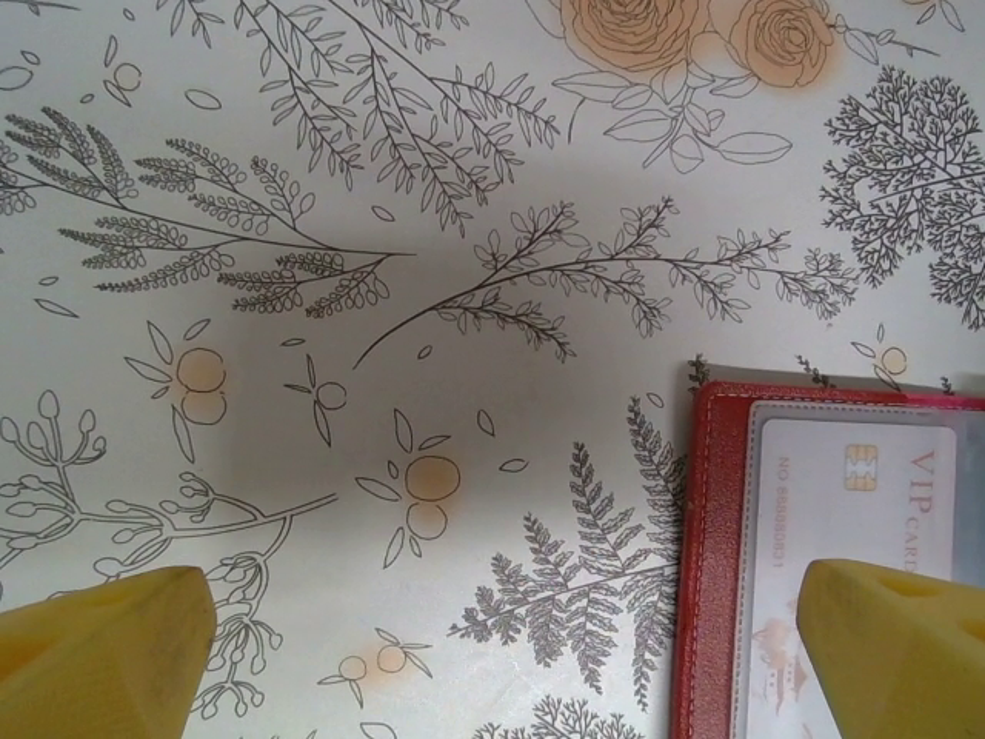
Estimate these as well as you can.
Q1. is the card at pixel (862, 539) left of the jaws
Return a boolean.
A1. False

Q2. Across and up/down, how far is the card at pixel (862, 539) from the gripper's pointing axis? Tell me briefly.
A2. Go 3.5 in right and 1.2 in down.

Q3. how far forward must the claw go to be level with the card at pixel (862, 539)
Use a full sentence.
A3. The remaining forward travel before the fingers are even with the card at pixel (862, 539) is 1.8 in.

